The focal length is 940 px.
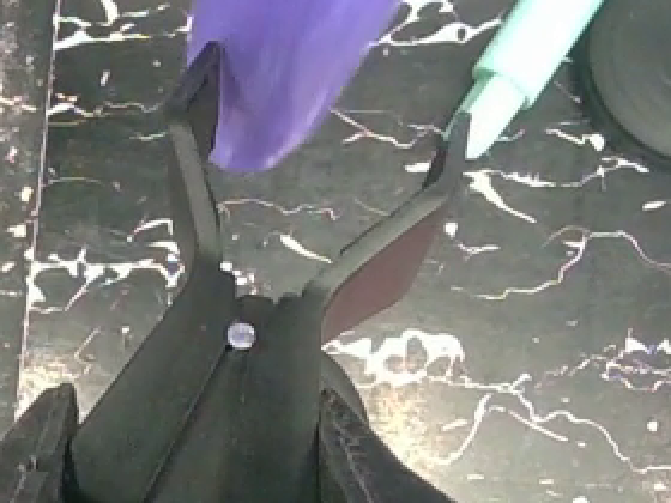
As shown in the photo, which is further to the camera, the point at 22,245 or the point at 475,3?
the point at 475,3

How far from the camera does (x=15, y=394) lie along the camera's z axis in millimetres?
420

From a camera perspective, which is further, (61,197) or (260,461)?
(61,197)

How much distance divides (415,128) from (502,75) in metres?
0.046

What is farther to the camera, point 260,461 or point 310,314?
point 310,314

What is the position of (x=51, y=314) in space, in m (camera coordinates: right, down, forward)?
(-0.133, 0.030, 0.427)

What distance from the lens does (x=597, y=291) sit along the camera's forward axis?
0.451 metres

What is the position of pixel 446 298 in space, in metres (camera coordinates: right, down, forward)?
(0.050, 0.022, 0.444)

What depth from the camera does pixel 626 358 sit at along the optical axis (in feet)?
1.464

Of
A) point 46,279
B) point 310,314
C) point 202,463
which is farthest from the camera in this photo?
point 46,279

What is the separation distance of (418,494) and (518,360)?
0.350m

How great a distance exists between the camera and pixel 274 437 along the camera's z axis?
0.130 meters

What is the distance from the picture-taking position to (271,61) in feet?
0.521

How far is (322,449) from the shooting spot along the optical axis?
120 mm

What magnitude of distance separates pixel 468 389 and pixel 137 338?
153 millimetres

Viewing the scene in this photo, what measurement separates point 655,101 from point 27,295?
304 millimetres

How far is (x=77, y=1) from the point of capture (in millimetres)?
459

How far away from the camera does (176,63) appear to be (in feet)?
1.498

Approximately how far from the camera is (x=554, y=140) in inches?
18.30

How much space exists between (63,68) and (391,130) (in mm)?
162

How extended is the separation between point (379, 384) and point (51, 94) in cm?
21.0

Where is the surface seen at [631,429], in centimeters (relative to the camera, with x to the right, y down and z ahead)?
(13.1, 8.1, 43.9)

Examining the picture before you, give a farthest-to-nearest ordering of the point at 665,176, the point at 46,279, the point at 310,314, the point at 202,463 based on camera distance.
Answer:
the point at 665,176
the point at 46,279
the point at 310,314
the point at 202,463
